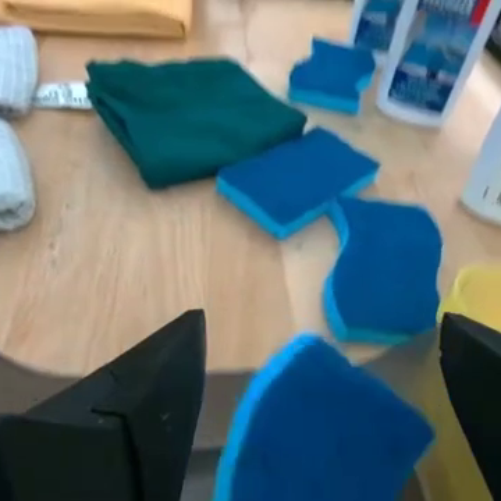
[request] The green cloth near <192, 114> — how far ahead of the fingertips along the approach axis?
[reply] The approach-axis offset between the TCP and the green cloth near <192, 114> is 24 centimeters.
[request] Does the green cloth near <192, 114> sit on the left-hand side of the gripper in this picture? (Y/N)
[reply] Y
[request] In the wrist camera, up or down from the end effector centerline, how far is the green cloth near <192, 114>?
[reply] To line the gripper up with the green cloth near <192, 114> in its own frame, it must move 4 centimeters up.
